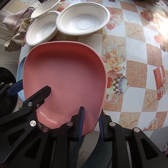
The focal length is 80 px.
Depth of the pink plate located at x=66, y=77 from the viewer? around 12.6 cm
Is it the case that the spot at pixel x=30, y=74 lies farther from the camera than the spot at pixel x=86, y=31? no
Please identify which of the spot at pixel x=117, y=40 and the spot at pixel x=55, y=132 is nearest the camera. the spot at pixel x=55, y=132
